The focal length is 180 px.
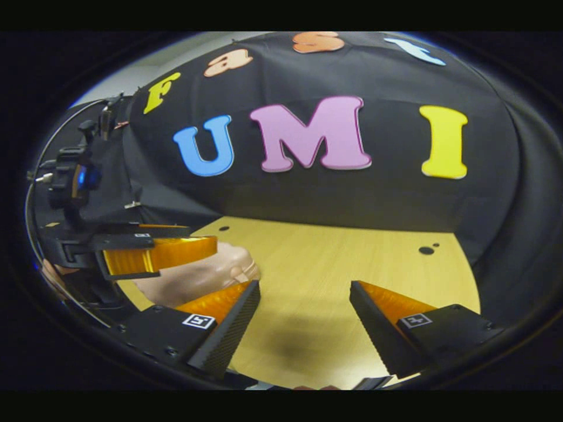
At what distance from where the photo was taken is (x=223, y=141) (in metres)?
0.678

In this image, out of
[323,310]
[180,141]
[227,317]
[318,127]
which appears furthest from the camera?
[180,141]

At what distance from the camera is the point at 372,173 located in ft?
1.678

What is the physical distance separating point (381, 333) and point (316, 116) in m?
0.603

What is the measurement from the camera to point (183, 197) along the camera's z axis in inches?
35.87

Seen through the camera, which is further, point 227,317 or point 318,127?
point 318,127

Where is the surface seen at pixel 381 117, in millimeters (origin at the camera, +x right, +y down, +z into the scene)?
(290, -338, 396)

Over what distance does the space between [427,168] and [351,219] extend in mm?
372

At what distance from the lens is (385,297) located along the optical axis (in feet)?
0.311

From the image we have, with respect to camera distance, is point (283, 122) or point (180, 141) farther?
point (180, 141)

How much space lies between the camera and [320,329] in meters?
0.308

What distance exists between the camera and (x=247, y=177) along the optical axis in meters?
0.736

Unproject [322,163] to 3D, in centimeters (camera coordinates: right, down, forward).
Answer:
(13.5, -18.3, 57.1)

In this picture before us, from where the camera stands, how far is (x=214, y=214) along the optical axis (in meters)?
0.955

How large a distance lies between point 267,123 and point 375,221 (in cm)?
57.3

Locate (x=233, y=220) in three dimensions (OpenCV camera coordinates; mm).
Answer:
(-259, 52, 937)

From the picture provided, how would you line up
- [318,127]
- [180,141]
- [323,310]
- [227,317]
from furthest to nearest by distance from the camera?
[180,141] > [318,127] > [323,310] > [227,317]

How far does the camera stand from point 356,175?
542 millimetres

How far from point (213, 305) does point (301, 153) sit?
579 mm

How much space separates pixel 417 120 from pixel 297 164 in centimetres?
47.1

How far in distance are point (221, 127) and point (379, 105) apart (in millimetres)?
605

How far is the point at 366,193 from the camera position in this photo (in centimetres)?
55.8

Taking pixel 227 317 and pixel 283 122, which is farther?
pixel 283 122
